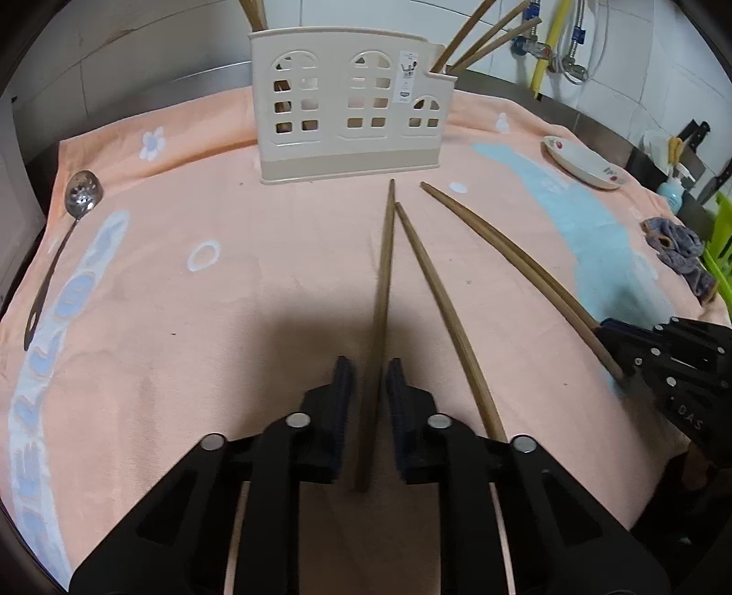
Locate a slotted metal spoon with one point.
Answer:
[82, 192]

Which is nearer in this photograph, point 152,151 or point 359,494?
point 359,494

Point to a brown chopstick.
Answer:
[383,274]

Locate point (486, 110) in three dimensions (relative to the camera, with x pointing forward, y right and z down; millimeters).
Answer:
(380, 203, -322)

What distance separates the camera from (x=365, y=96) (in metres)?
0.196

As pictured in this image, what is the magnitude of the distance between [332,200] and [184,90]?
27.1 centimetres

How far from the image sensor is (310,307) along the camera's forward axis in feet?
0.487

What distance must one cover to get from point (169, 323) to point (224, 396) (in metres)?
0.060

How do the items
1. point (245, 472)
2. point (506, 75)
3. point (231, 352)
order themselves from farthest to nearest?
1. point (506, 75)
2. point (231, 352)
3. point (245, 472)

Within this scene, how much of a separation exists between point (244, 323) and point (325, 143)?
0.568 feet

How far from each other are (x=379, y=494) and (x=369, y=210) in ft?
0.620

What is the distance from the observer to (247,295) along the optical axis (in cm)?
15.0

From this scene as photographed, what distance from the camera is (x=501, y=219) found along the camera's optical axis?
226mm

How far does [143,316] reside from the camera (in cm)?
13.2

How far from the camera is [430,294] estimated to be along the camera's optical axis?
0.528 feet

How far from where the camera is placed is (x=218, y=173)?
25.0 centimetres

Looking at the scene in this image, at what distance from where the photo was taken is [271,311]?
144 mm

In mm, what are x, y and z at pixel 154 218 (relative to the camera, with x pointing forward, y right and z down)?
(198, -197, -72)

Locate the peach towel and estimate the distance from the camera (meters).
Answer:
(206, 320), 0.136 meters

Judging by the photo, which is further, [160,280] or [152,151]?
[152,151]
